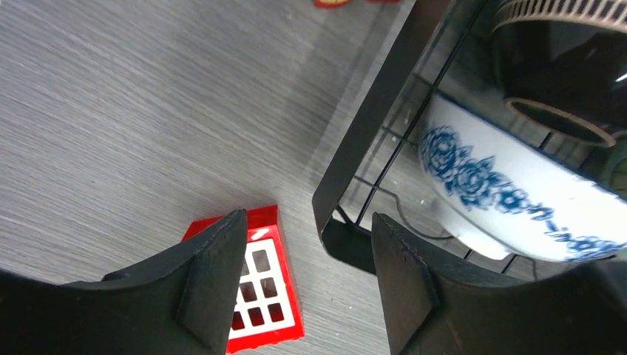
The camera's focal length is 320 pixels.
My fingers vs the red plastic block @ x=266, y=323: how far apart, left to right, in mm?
left 31 millimetres
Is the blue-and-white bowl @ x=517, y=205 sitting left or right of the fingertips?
right
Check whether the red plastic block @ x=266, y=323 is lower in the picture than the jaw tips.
yes
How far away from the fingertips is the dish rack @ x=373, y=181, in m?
0.10 metres
